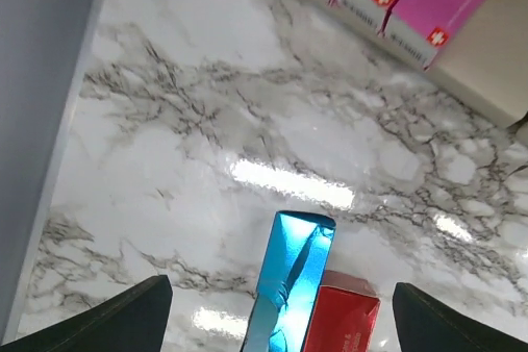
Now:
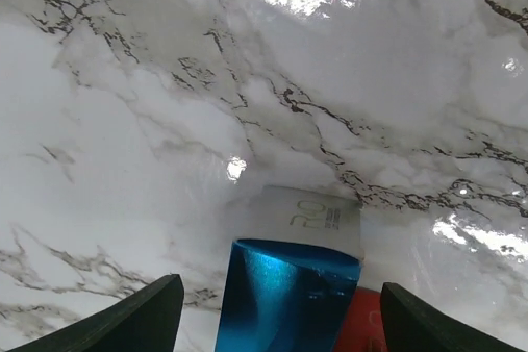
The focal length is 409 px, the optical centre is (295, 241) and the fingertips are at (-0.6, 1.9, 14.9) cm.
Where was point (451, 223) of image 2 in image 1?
[378, 229]
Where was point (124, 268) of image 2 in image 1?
[189, 265]
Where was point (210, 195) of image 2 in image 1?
[249, 216]
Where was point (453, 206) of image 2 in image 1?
[379, 220]
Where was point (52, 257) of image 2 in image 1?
[141, 259]
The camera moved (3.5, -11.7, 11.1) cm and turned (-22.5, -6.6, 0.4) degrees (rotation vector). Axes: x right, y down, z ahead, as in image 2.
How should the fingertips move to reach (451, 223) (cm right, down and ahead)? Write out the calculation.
In image 1: (378, 229)
Lens distortion: small
Corrected for the turn = (378, 229) rotated by (22.5, 6.6, -0.4) degrees = (439, 53)
Disparity in y = 53 - 223 = -170 px
Pixels from centre = 53 - 241 = -188 px
Depth = (focal length * move down - pixels from centre * move ahead) / disparity = (409 * (-11.7) - (-188) * 11.1) / (-170) = (-4785.3 - (-2086.8)) / (-170) = -2698.5 / (-170) = 15.9 cm
Right of the camera = (x - centre x) * depth / focal length = (451 - 295) * 15.9 / 409 = 6.1 cm
Down from the camera = (y - centre y) * depth / focal length = (223 - 241) * 15.9 / 409 = -0.7 cm
From the fingertips = (right, down, depth) - fingertips = (6.1, -0.7, 15.9) - (-0.6, 1.9, 14.9) = (6.7, -2.6, 1.0) cm
Between the fingers? no
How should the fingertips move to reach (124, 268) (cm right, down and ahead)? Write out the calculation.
In image 1: (189, 265)
Lens distortion: small
Corrected for the turn = (189, 265) rotated by (22.5, 6.6, -0.4) degrees = (234, 101)
Disparity in y = 101 - 268 = -167 px
Pixels from centre = 101 - 241 = -140 px
Depth = (focal length * move down - pixels from centre * move ahead) / disparity = (409 * (-11.7) - (-140) * 11.1) / (-167) = (-4785.3 - (-1554)) / (-167) = -3231.3 / (-167) = 19.3 cm
Right of the camera = (x - centre x) * depth / focal length = (124 - 295) * 19.3 / 409 = -8.1 cm
Down from the camera = (y - centre y) * depth / focal length = (268 - 241) * 19.3 / 409 = 1.3 cm
From the fingertips = (right, down, depth) - fingertips = (-8.1, 1.3, 19.3) - (-0.6, 1.9, 14.9) = (-7.5, -0.6, 4.4) cm
Between the fingers? no
